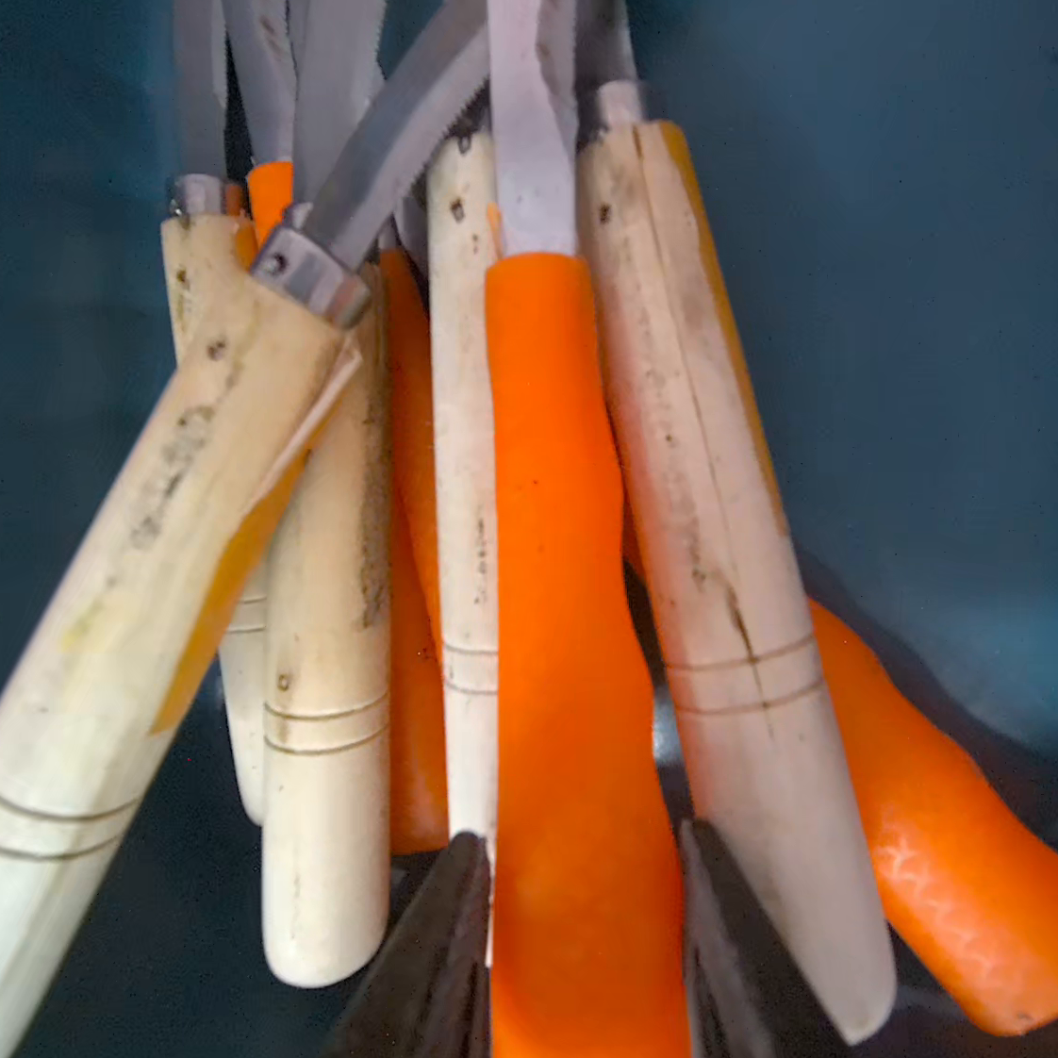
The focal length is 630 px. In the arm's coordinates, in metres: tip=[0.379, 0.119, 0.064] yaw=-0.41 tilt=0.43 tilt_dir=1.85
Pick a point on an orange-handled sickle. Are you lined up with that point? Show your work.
Orange-handled sickle: at (564, 595)
Going straight down, the gripper lands at: (589, 870)
Error right in the image ≈ -0.003 m
Error up in the image ≈ 0.040 m
Image right, in the arm's axes = (cos(yaw), sin(yaw)) = (cos(-0.41), sin(-0.41)) = (0.917, -0.399)
Image up, in the arm's axes = (-sin(yaw), cos(yaw)) = (0.399, 0.917)
Move = error right × image right + error up × image up = -0.003 × (0.917, -0.399) + 0.040 × (0.399, 0.917) = (0.013, 0.038) m
Goal = tip + move = (0.379, 0.119) + (0.013, 0.038) = (0.392, 0.157) m
Distance to move = √(0.013² + 0.038²) = 0.040 m
Lined up (within 0.02 m)? 0.040 ≥ 0.02, so no
